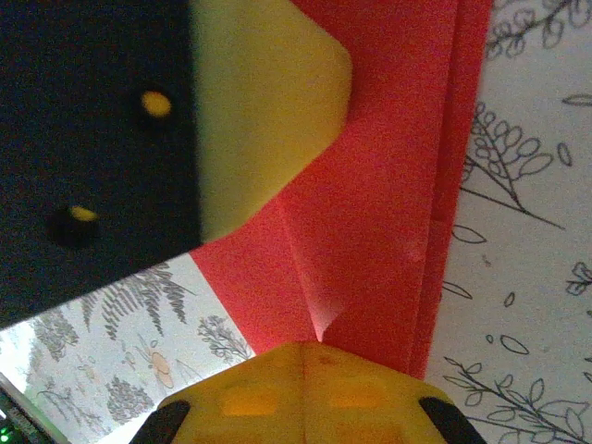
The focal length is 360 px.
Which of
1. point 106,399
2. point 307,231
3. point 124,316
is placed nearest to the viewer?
point 307,231

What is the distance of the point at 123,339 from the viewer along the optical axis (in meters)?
0.16

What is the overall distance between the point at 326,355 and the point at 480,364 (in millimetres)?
32

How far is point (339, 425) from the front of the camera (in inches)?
2.23

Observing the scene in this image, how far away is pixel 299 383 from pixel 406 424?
21 millimetres

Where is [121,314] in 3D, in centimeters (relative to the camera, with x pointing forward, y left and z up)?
(15.7, 7.8, -4.1)

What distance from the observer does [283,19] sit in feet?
0.15

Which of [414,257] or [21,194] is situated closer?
[21,194]

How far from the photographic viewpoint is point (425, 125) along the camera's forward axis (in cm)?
6.5

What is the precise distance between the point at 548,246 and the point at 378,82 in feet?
0.14

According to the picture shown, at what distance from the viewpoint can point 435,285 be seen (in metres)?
0.07

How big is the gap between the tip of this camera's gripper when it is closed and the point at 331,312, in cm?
1.5

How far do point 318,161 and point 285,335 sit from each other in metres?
0.05

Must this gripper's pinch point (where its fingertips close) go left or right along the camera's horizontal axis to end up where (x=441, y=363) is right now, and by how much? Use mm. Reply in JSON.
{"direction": "right", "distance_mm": 30}

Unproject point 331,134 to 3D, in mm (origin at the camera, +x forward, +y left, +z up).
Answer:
(68, -6, 16)

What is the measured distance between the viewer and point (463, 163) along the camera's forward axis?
0.211 feet

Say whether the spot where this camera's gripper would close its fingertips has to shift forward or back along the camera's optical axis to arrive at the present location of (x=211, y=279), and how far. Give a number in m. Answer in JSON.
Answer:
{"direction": "forward", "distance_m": 0.018}

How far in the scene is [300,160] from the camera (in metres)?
0.06

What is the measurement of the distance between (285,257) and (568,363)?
62 mm

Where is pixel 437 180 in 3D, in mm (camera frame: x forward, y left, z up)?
(68, -26, 8)

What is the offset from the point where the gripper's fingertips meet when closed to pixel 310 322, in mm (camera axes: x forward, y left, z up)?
(2, -2, 9)

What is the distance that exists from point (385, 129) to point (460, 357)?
5.0 cm

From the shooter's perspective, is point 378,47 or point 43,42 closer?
point 43,42

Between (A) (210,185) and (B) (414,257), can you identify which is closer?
(A) (210,185)

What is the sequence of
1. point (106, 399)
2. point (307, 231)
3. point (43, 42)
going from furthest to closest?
point (106, 399) → point (307, 231) → point (43, 42)

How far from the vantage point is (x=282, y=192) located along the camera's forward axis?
8.5 centimetres

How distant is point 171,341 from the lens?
0.14m
